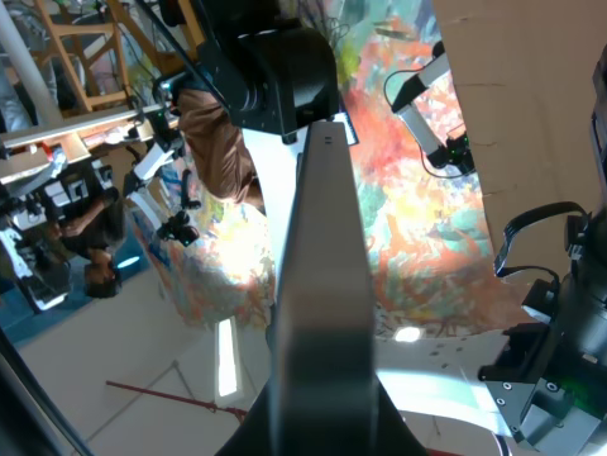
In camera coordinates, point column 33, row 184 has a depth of 4.4 feet.
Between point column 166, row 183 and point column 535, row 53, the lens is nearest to point column 535, row 53.
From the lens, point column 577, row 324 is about 0.7 feet away.
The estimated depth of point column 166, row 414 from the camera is 11.8 feet.
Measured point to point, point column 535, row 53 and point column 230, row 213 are 9.3 feet apart.
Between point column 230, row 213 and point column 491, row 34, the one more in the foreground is point column 491, row 34.
